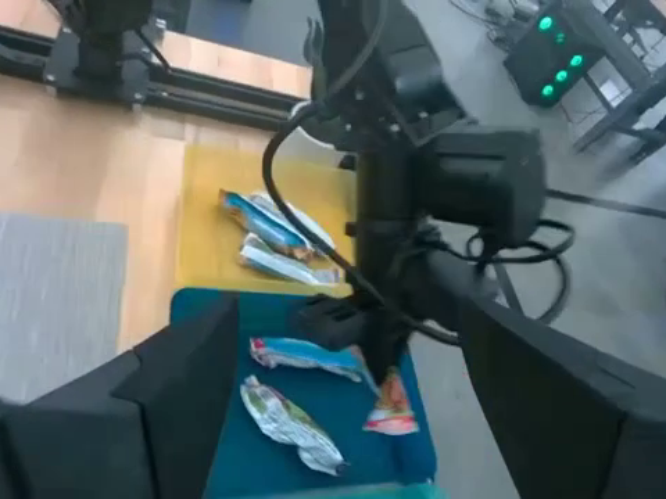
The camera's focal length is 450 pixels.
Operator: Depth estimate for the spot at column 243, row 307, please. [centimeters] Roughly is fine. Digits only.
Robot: 47
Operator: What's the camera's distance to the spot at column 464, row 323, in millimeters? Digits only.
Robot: 105
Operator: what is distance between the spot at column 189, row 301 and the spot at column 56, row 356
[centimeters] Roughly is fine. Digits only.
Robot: 13
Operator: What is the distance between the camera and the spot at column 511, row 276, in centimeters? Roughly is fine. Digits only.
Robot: 213
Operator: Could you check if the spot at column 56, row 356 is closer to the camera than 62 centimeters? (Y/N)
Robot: Y
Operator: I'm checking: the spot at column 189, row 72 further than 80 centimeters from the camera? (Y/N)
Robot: N
